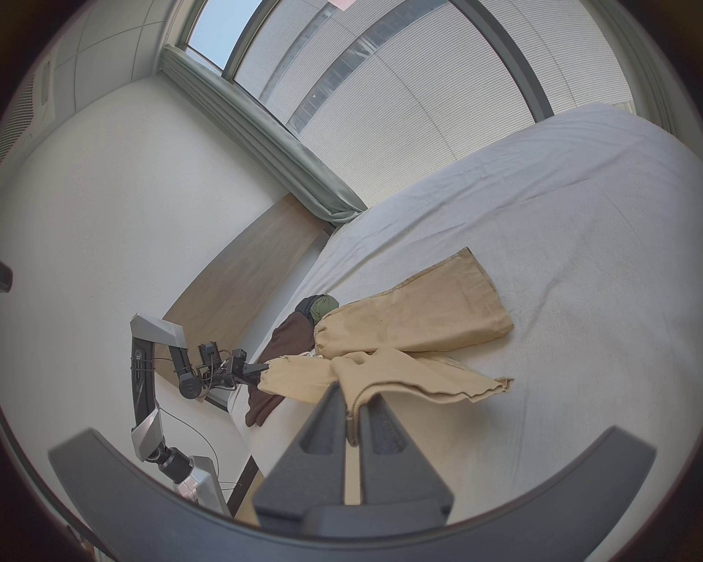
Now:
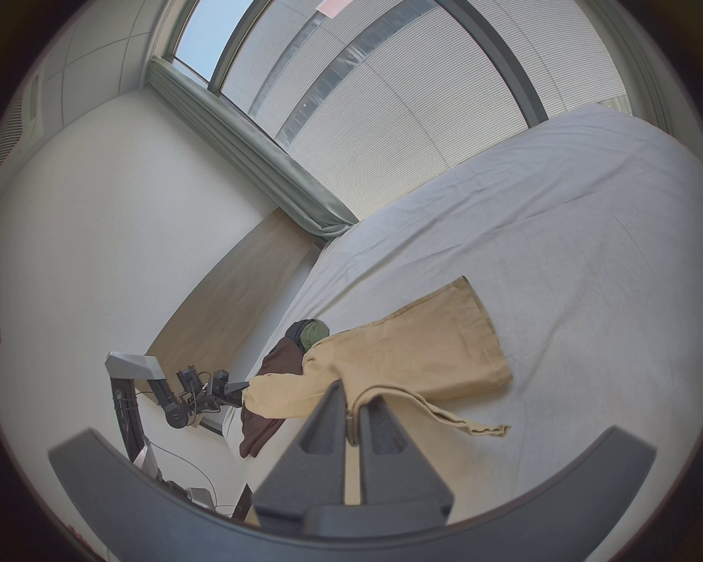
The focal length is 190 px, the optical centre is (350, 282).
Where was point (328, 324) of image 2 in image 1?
[338, 298]
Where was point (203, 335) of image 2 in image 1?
[213, 312]
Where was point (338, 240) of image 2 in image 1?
[347, 226]
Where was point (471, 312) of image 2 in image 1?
[473, 276]
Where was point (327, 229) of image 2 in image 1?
[336, 215]
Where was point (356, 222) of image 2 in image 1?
[365, 209]
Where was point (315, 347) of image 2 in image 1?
[325, 318]
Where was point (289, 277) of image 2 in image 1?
[298, 260]
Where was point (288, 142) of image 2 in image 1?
[298, 131]
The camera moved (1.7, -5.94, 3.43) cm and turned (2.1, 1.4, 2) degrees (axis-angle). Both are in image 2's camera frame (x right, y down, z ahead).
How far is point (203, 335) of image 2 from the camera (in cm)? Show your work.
Same point in image 1: (213, 312)
Lens distortion: too large to triangulate
Depth ~ 79.3 cm
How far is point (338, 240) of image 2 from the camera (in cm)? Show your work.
Same point in image 1: (347, 226)
Lens distortion: small
With the camera's turn undone = (347, 226) rotated by (-2.1, -1.4, -2) degrees = (341, 234)
Disparity in y = 234 - 240 = -6 px, too small to triangulate
Depth ~ 133.0 cm
